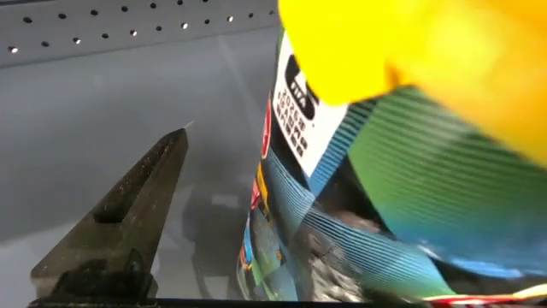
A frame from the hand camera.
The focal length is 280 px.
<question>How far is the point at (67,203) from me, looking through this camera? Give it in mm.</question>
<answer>201</answer>
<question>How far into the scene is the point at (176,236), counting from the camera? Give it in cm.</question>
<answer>20.2</answer>
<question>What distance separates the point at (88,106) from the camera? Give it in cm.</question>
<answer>24.0</answer>
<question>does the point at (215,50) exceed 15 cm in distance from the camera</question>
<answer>Yes</answer>
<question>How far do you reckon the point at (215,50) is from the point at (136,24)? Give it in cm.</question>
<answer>7.9</answer>
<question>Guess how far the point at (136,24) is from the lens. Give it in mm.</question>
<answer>270</answer>
